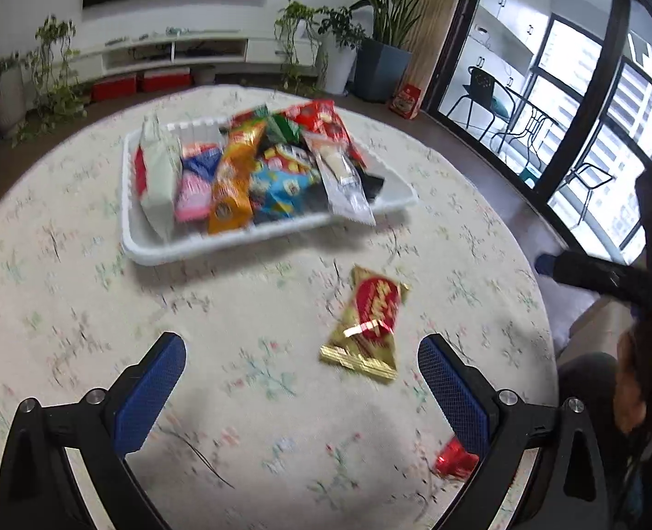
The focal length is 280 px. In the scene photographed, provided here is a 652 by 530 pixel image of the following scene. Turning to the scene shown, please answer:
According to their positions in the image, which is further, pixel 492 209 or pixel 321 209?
pixel 492 209

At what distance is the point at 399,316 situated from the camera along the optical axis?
190mm

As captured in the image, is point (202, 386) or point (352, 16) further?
point (352, 16)

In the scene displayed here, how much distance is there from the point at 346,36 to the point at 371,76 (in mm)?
389

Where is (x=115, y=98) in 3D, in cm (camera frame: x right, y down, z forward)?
(-137.2, -110.8, 125.0)

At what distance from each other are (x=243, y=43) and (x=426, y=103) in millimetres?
1755

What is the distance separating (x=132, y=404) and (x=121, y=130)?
346mm

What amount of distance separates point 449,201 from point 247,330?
0.908ft

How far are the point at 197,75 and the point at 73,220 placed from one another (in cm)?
190.9

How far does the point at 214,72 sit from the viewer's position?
1524 millimetres

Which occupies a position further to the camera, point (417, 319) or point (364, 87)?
point (364, 87)

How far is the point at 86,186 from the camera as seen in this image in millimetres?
186

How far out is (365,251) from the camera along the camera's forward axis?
0.728ft

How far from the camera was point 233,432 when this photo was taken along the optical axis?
0.117 m

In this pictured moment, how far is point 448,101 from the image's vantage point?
224.2 cm

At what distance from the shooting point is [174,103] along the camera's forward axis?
1.045 ft

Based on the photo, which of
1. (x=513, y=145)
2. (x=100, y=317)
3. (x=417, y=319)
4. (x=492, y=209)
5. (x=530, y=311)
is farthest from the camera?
(x=513, y=145)

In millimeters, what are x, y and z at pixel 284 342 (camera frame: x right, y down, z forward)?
(-23, 44, 157)

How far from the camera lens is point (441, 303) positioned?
0.209m

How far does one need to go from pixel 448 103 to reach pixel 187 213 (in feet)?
9.490

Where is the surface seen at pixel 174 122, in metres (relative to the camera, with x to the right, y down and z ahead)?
(-0.184, -0.176, 0.283)

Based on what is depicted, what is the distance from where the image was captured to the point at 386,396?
150mm

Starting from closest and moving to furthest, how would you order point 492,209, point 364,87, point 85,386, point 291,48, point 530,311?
point 85,386
point 530,311
point 492,209
point 291,48
point 364,87
